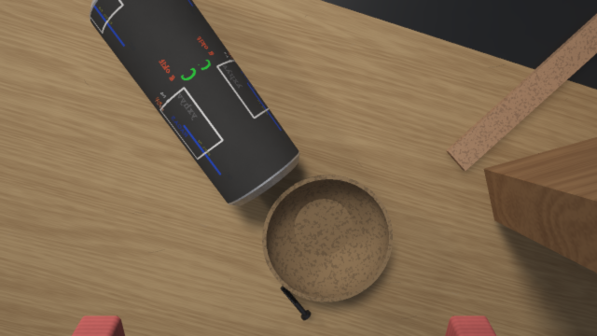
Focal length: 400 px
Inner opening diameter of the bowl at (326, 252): 7.5 cm
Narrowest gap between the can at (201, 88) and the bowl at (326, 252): 0.9 cm
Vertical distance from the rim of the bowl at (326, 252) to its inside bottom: 2.7 cm
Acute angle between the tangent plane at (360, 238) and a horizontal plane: 42°
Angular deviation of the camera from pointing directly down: 8°
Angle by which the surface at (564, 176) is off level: 90°
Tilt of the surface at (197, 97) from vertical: 90°
